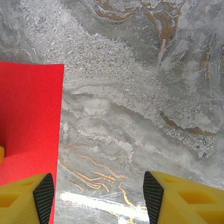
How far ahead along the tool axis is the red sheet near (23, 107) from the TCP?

102 millimetres more.

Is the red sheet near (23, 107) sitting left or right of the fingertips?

The answer is left.

